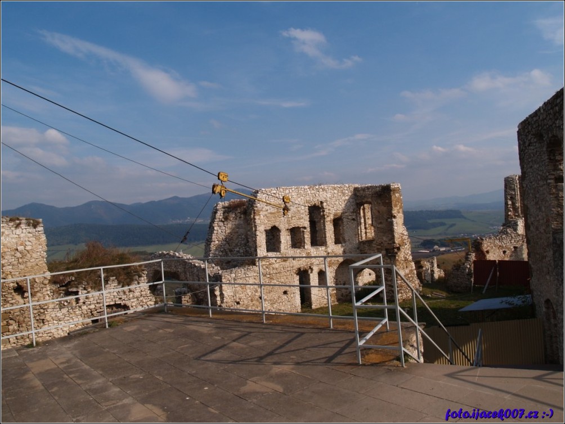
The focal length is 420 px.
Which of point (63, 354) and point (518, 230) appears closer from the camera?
point (63, 354)

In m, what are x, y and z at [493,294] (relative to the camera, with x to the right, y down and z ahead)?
(10.88, 4.26, 21.48)

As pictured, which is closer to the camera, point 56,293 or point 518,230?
point 56,293

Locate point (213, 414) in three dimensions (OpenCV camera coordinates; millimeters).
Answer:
(-704, 2054, 4215)

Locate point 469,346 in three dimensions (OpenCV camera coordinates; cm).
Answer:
(434, 311, 965)

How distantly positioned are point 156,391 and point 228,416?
121 centimetres

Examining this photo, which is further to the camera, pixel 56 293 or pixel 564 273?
pixel 56 293

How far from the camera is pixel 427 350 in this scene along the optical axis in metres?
9.71

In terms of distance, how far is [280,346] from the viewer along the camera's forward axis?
20.3 feet

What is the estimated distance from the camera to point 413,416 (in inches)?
150

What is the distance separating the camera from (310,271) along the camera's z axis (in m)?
23.1

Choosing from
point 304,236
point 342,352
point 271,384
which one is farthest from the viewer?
point 304,236

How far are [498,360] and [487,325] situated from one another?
0.85 metres

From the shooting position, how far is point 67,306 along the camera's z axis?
46.2 ft

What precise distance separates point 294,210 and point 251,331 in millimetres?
15749

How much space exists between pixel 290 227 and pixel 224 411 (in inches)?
721

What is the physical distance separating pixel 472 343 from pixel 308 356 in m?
5.84

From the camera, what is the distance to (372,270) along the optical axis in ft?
86.6

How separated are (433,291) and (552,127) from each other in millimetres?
16382

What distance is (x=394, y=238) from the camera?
23141mm

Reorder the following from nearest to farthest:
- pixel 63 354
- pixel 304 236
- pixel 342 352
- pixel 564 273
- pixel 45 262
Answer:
pixel 342 352 → pixel 63 354 → pixel 564 273 → pixel 45 262 → pixel 304 236

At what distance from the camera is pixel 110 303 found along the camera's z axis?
52.1 ft

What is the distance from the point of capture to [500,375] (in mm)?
4578
